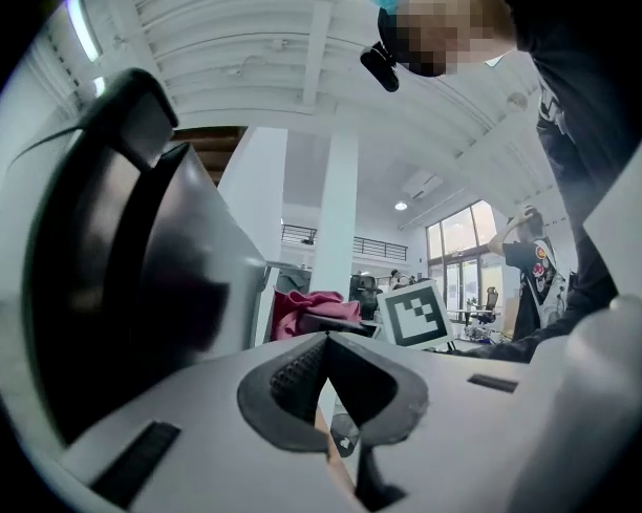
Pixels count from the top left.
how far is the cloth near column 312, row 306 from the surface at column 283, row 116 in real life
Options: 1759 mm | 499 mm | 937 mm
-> 1759 mm
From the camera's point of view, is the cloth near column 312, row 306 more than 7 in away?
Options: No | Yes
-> Yes
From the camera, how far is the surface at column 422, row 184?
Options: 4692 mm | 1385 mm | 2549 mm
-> 4692 mm
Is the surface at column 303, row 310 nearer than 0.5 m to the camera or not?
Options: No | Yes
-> Yes
